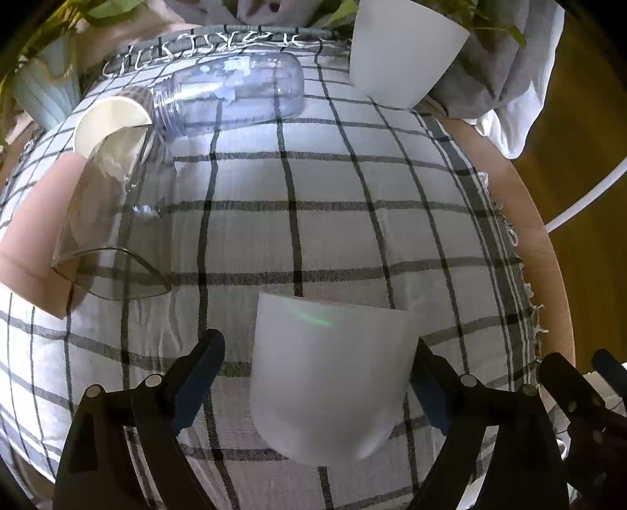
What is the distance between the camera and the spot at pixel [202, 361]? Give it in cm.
8.2

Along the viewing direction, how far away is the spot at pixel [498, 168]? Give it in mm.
270

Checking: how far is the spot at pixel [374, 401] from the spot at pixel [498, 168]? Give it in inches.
15.5

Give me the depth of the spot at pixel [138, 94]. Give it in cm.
11.6

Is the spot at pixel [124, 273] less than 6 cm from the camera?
no

